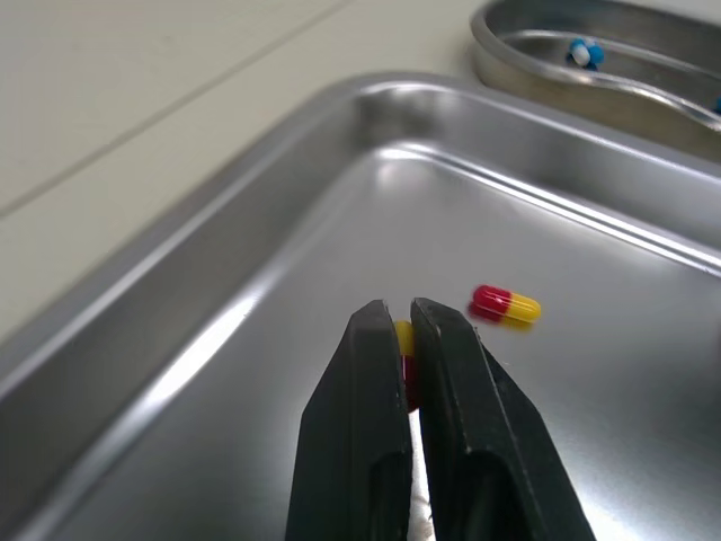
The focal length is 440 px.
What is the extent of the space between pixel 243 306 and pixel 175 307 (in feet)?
0.072

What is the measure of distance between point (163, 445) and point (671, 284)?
15.9 cm

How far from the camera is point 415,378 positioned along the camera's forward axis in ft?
0.282

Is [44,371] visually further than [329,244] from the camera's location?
No

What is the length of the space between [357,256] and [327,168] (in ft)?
0.100

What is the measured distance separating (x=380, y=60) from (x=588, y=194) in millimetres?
124

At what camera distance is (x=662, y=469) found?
10.9 centimetres

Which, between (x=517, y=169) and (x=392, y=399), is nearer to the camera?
(x=392, y=399)

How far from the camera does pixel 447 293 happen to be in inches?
5.43

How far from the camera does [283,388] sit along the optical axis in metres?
0.115

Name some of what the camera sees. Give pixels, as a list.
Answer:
- red-yellow capsule [402, 338]

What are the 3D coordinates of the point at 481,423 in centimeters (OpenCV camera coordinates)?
(1.6, 2.1, 6.2)

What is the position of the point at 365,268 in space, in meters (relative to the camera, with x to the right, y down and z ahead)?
(0.000, -0.001, 0.142)

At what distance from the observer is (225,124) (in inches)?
7.17

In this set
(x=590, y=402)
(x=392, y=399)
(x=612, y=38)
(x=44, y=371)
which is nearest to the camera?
(x=392, y=399)

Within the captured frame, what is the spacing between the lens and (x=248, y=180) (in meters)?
0.125

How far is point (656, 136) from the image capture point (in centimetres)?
18.2

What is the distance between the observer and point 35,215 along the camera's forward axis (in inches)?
5.69
